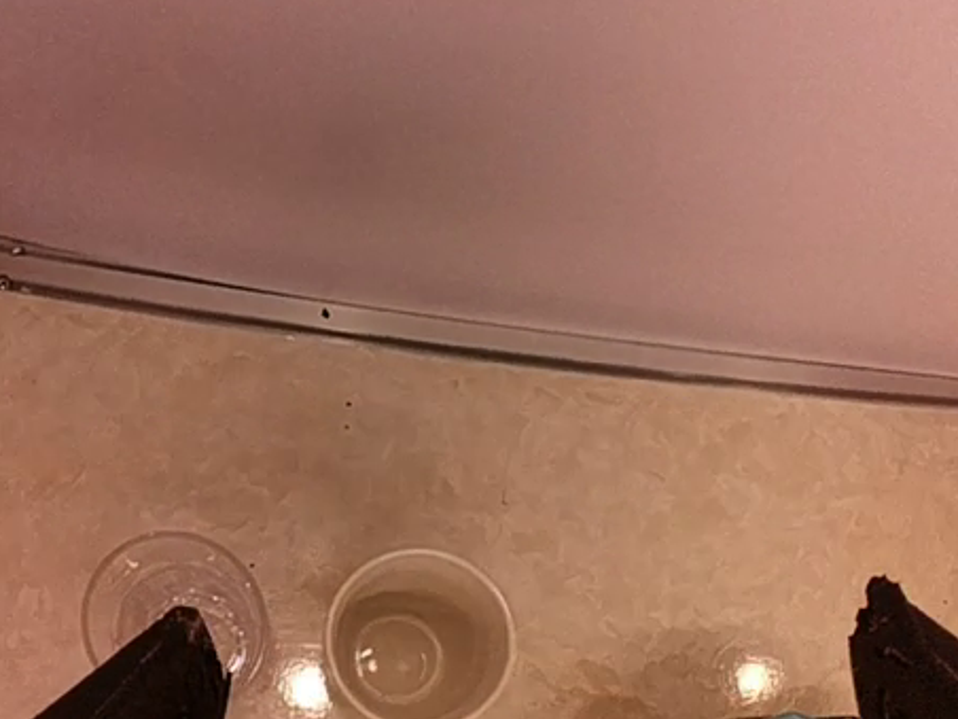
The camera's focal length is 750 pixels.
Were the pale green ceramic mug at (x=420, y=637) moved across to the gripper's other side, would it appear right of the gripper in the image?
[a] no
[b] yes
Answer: b
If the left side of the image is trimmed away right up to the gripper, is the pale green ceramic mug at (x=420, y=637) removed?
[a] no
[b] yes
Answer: b
